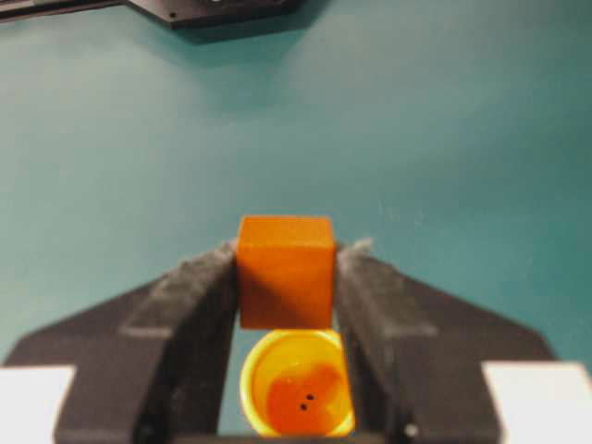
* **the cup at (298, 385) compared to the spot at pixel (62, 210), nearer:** the cup at (298, 385)
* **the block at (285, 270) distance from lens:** 14.8 centimeters
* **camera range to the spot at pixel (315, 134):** 39.7 centimeters
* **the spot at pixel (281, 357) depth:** 30.8 centimeters
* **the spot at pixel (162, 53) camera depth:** 42.7 centimeters
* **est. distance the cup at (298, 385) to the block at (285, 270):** 17.2 centimeters
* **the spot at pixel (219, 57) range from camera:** 42.4 centimeters
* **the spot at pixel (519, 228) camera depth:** 36.3 centimeters
